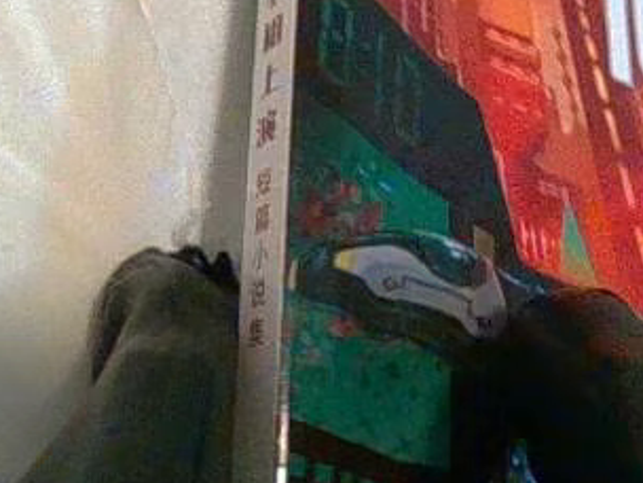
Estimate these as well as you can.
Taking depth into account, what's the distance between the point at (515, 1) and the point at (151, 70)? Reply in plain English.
From the point at (515, 1) to the point at (151, 70) it is 5.2cm.
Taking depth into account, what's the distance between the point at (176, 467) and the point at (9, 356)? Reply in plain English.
From the point at (176, 467) to the point at (9, 356) it is 3.9cm.
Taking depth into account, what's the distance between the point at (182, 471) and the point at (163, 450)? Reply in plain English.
From the point at (182, 471) to the point at (163, 450) it is 0.2cm.
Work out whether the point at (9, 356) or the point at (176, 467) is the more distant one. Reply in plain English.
Looking at the point at (9, 356) and the point at (176, 467), the one further back is the point at (9, 356).
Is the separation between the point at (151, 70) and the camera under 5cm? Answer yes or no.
No
